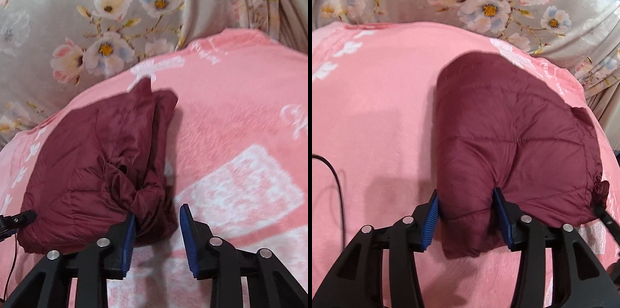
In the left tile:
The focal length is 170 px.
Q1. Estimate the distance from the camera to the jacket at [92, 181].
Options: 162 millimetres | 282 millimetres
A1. 162 millimetres

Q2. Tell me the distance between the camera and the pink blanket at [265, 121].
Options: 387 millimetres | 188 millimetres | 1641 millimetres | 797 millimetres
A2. 188 millimetres

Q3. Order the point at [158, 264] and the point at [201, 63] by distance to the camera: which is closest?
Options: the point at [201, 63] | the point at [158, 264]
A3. the point at [158, 264]

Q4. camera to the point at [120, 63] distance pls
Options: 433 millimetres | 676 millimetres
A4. 676 millimetres

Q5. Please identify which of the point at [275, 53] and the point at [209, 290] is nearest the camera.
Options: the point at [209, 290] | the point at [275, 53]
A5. the point at [209, 290]

